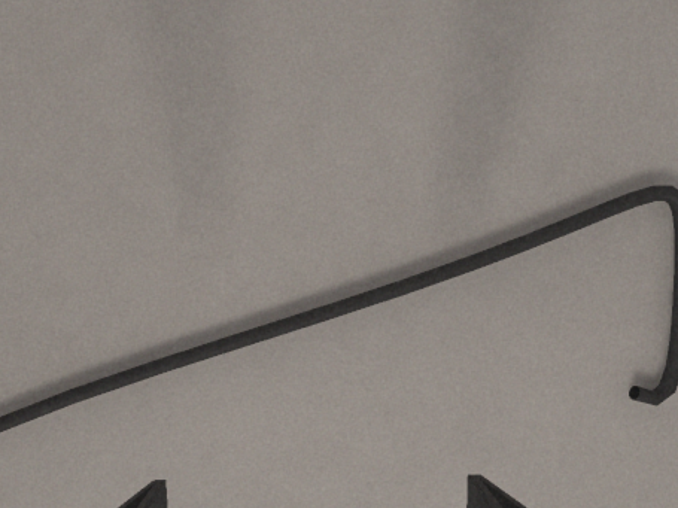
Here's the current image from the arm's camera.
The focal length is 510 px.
point <291, 206> forward separation from fingertips along the gripper's axis - 6.9 cm
end effector tip to point <170, 230> distance - 12.3 cm
wrist-cam vertical offset from the gripper's centerline to point <291, 206> - Up 9.2 cm
lateral correction for point <291, 206> - Left 1.0 cm
